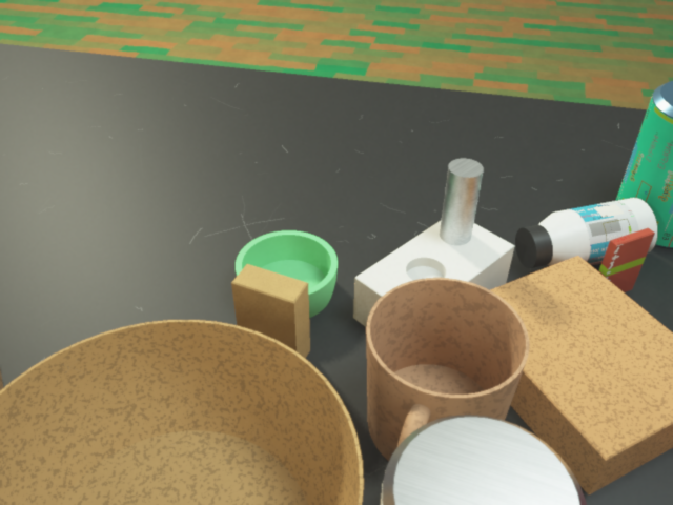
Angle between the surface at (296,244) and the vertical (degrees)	5 degrees
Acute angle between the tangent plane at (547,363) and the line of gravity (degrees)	90 degrees
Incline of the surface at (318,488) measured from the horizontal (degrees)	60 degrees
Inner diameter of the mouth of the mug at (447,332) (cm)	7.9 cm
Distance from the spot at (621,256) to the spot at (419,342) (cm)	15.6 cm
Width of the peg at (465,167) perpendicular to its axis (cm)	2.2 cm
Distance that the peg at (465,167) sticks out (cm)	5.6 cm
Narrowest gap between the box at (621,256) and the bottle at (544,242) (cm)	1.3 cm
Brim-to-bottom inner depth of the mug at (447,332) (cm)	6.9 cm
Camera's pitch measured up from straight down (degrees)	49 degrees
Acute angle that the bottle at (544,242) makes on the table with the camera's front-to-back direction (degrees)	74 degrees
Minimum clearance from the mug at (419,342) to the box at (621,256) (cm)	12.0 cm
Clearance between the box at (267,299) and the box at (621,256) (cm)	20.4 cm
